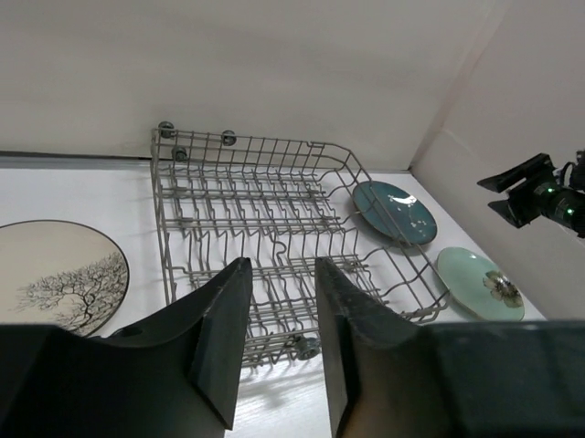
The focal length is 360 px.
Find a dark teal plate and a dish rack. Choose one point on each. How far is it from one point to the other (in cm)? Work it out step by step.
Dark teal plate: at (421, 219), depth ≈ 85.0 cm
Dish rack: at (262, 200), depth ≈ 73.9 cm
Offset across the image ≈ 37.0 cm
Depth offset = 85.0 - 73.9 = 11.1 cm
Straight-line distance = √(offset across the image² + depth offset²) = √(37.0² + 11.1²) = 38.6 cm
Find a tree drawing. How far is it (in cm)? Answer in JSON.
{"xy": [90, 291], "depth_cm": 47.1}
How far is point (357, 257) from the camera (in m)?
0.701
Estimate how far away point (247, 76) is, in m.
0.688
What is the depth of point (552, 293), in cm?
79.2
